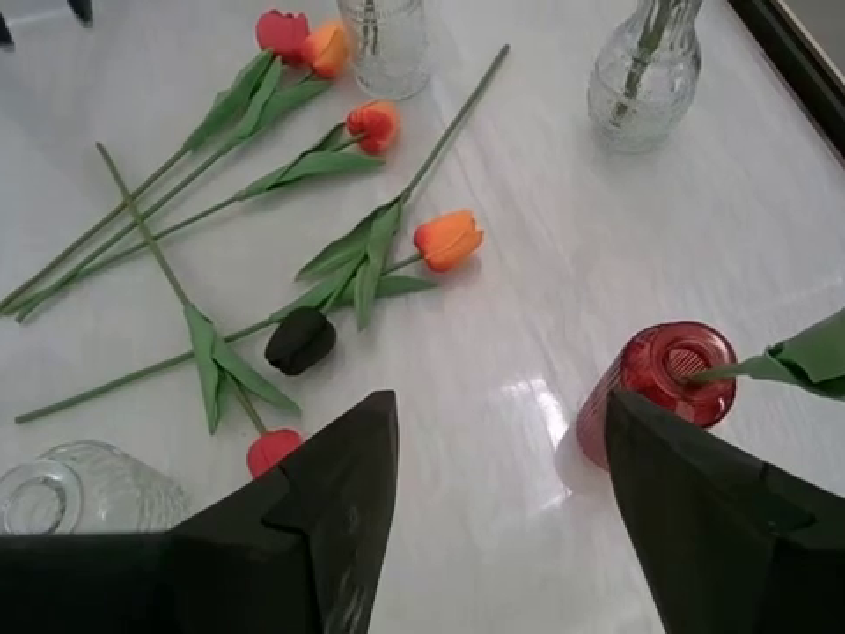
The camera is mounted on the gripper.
Query: In a left-to-right mirrored copy of this picture, which half holds the red vase: left or right?
Result: Left.
Query: Bucketing x into two bins where bin 0 is the right half, which does the red vase fall in, column 0 or column 1?
Result: Column 0.
